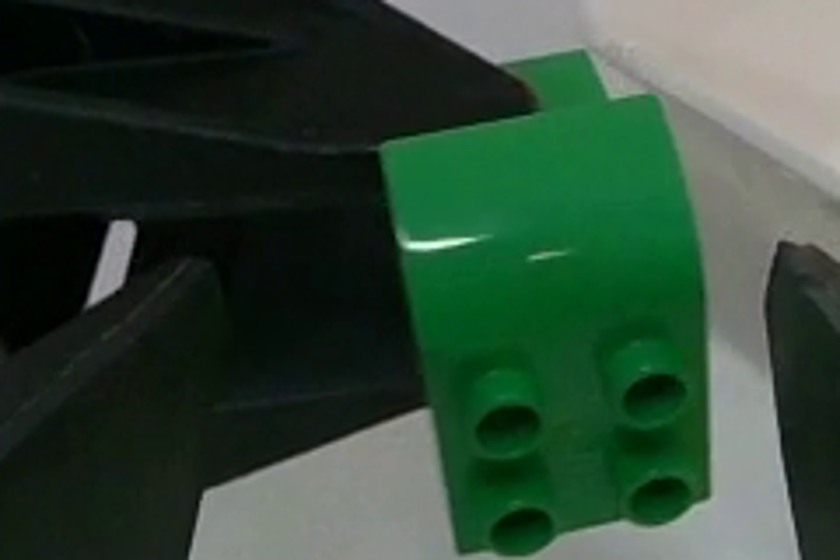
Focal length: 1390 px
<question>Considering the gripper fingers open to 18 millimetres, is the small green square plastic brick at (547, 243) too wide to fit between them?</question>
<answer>yes</answer>
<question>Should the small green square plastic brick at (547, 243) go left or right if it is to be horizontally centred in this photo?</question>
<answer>left</answer>
